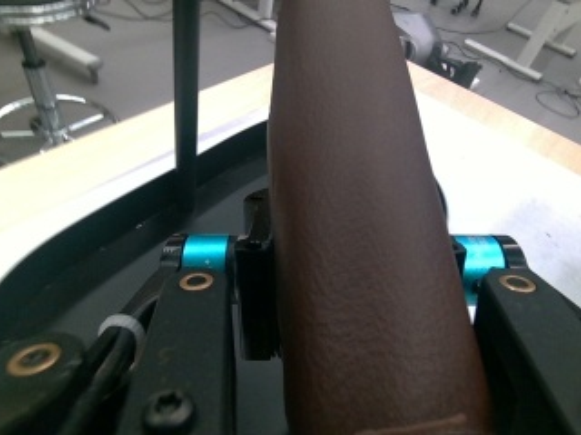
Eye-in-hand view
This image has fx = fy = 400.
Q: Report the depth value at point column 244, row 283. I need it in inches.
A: Approximately 3.5 inches.
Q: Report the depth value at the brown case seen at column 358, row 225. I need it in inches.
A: Approximately 2.9 inches.
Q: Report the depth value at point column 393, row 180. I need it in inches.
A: Approximately 3.1 inches.
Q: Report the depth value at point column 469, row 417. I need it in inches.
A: Approximately 2.4 inches.
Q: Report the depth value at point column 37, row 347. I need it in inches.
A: Approximately 2.5 inches.
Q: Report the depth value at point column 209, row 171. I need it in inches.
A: Approximately 10.8 inches.
